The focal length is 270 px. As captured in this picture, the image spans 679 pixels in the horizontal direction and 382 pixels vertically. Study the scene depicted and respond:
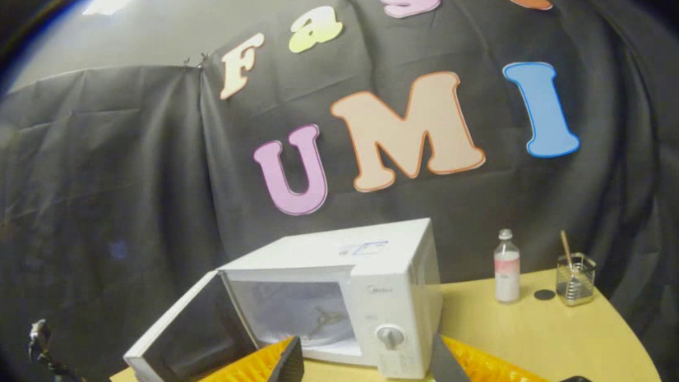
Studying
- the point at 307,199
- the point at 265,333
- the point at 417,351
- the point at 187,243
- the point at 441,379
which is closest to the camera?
the point at 441,379

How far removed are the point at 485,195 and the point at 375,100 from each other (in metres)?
0.40

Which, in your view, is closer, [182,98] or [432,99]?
[432,99]

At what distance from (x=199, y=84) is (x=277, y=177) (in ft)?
2.65

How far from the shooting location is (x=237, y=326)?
464 millimetres

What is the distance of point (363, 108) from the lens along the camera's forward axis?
0.70 meters

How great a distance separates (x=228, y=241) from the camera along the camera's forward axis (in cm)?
103.3

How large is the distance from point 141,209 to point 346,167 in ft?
2.67

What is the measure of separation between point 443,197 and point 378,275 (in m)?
0.40

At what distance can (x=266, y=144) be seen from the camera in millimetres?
879

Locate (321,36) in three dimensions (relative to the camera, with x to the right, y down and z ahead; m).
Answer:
(-0.075, -0.603, 0.747)

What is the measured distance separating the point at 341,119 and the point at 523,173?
0.51 m

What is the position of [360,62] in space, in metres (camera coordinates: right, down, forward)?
(0.050, -0.434, 0.693)

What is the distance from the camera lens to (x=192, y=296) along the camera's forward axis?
0.41 metres

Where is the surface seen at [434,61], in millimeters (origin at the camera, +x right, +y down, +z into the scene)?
(237, -410, 598)

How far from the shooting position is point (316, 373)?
381 mm

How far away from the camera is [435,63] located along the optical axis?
0.60 meters

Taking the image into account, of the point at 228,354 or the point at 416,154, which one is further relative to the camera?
the point at 416,154

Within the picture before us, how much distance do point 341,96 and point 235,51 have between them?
2.204ft

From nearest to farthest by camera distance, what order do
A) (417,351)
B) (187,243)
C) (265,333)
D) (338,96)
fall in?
(417,351) < (265,333) < (338,96) < (187,243)

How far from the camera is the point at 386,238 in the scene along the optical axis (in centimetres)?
45.9

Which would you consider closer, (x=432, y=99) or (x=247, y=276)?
(x=247, y=276)

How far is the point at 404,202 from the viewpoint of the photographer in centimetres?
67.2
